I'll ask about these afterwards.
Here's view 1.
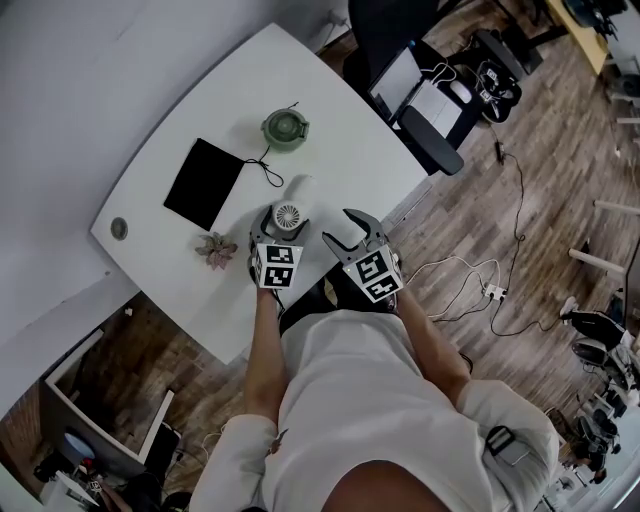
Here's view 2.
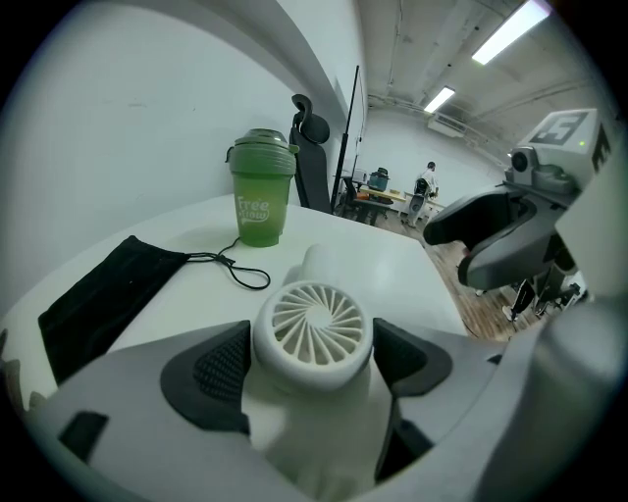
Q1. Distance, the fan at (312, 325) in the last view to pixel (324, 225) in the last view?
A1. 0.263 meters.

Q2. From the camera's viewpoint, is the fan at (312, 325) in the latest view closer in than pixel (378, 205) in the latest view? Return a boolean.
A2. True

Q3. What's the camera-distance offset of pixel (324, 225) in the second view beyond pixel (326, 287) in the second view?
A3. 0.217 meters.

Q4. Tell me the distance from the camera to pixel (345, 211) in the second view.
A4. 2.998 meters.

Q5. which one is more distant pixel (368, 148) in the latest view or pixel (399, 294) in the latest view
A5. Pixel (368, 148) in the latest view.

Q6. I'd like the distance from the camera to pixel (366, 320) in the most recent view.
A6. 0.093 meters.

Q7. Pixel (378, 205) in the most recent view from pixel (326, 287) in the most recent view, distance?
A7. 0.922 meters.

